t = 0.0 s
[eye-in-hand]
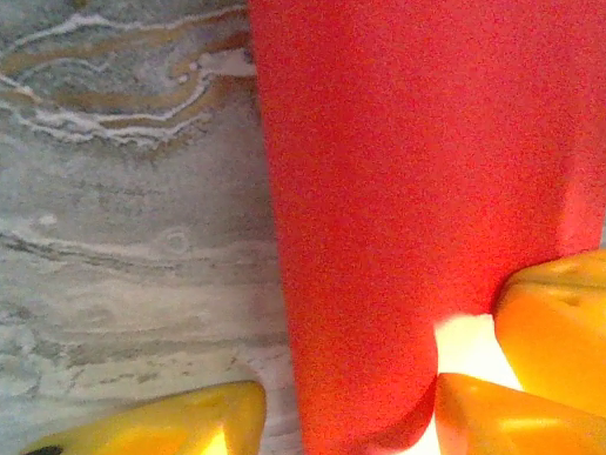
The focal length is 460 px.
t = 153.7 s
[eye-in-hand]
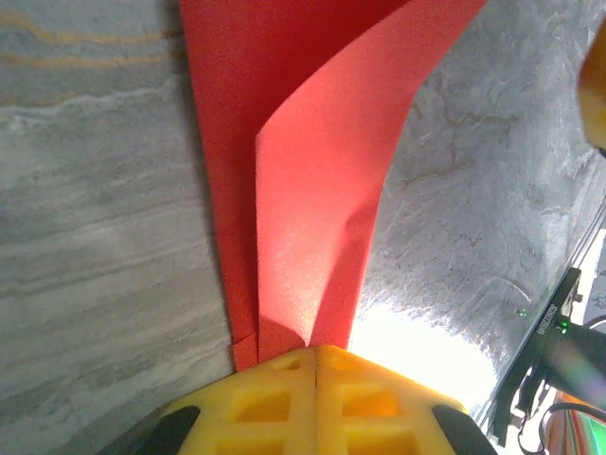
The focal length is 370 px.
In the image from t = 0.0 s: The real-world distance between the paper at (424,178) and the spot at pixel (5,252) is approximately 2.5in.
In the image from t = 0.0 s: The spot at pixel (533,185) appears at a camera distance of 3.7in.
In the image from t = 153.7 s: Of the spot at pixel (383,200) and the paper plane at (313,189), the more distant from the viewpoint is the spot at pixel (383,200).
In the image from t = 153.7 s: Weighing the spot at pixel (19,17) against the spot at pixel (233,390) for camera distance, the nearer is the spot at pixel (19,17).
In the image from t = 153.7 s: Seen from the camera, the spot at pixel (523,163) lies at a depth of 7.3in.
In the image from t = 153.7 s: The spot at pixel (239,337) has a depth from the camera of 2.9in.
